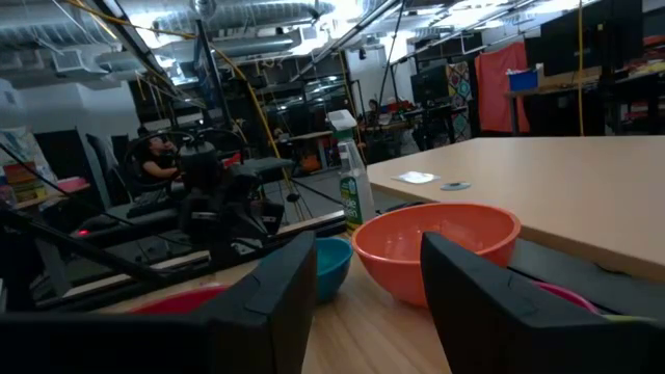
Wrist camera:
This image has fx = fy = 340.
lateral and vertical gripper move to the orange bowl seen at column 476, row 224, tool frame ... Right: 20.4 centimetres and down: 17.3 centimetres.
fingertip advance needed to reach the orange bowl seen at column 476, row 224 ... 35.9 centimetres.
